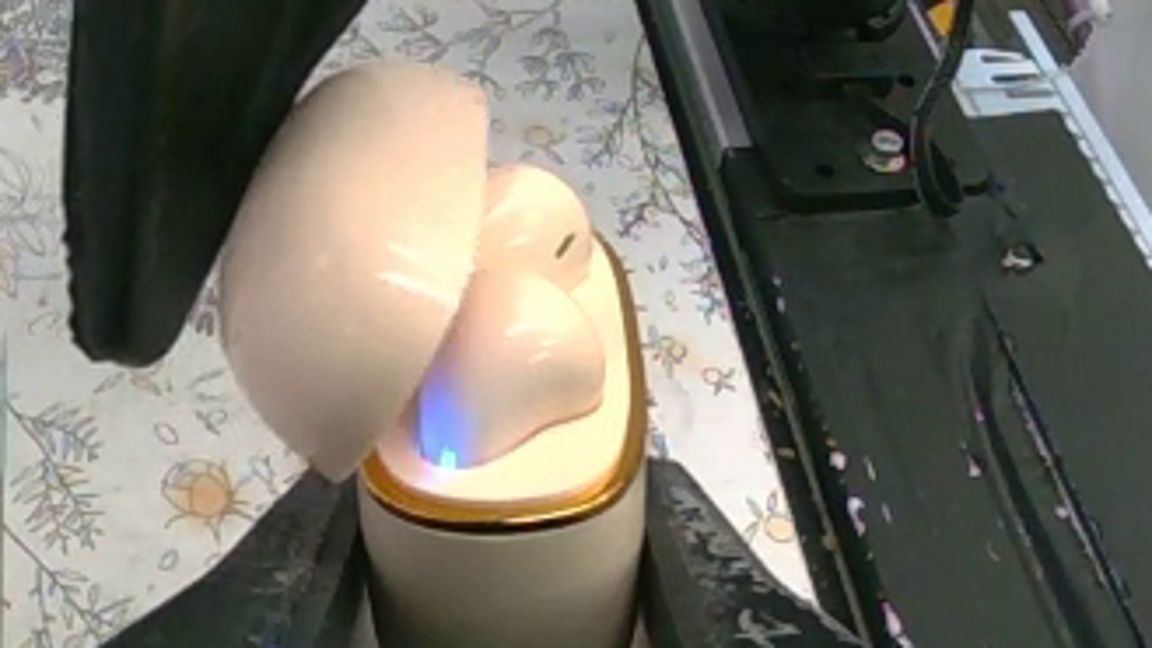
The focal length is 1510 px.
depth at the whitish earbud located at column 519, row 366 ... 112 mm.
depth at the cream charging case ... 107 mm.
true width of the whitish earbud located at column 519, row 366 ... 13 mm.
